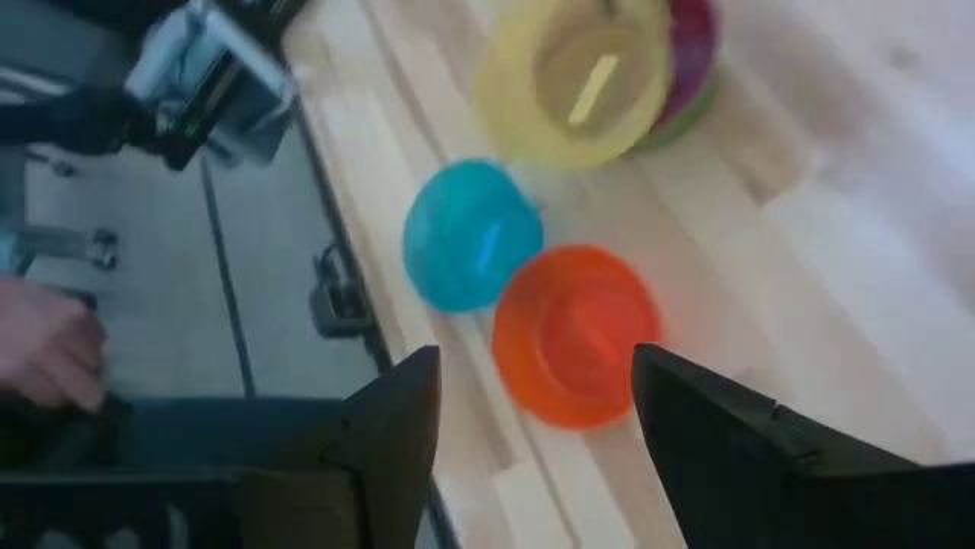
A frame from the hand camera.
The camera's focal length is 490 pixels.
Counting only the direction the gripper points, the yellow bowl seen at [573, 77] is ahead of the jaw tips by 9.8 in.
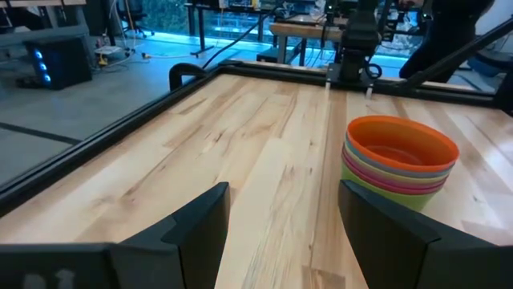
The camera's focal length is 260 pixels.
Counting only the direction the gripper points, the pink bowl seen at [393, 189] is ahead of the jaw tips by 5.8 in.
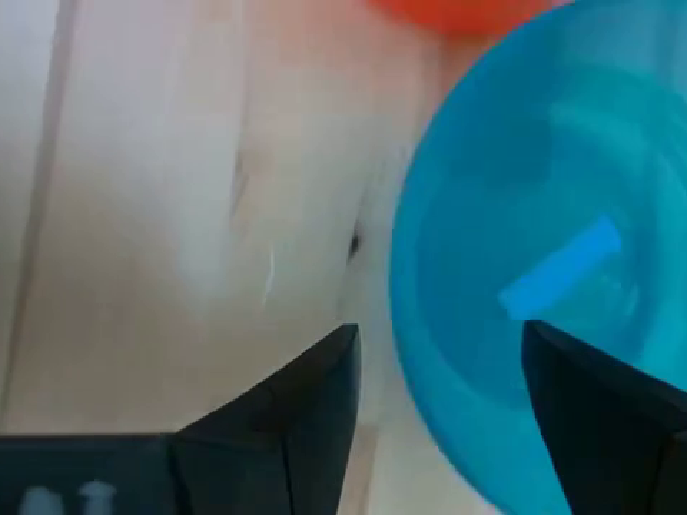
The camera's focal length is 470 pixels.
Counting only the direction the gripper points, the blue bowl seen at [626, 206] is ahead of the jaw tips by 1.8 in.
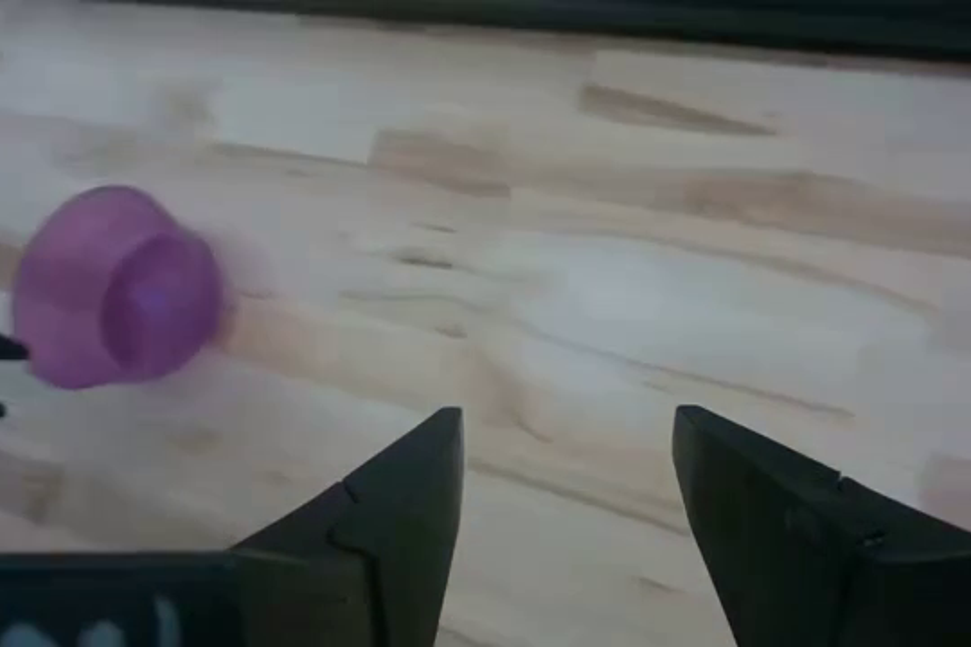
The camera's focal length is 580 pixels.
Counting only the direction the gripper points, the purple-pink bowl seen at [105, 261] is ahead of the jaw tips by 10.0 in.
